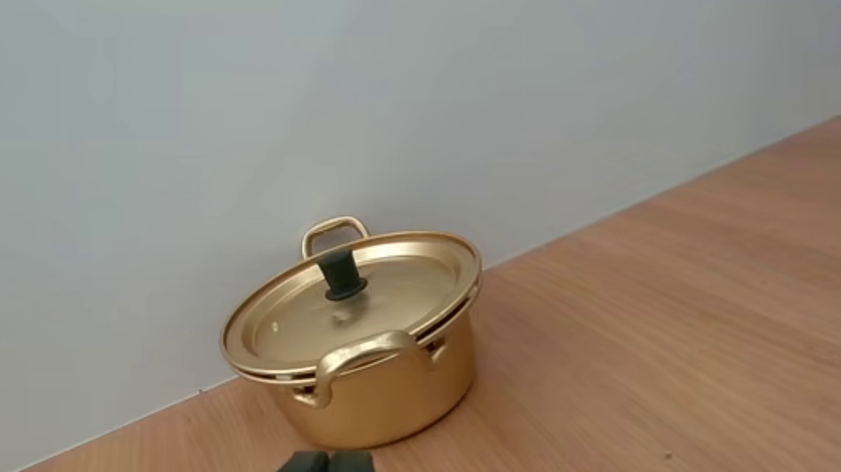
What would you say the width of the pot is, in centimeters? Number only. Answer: 16.3
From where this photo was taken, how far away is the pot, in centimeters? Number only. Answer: 33.2
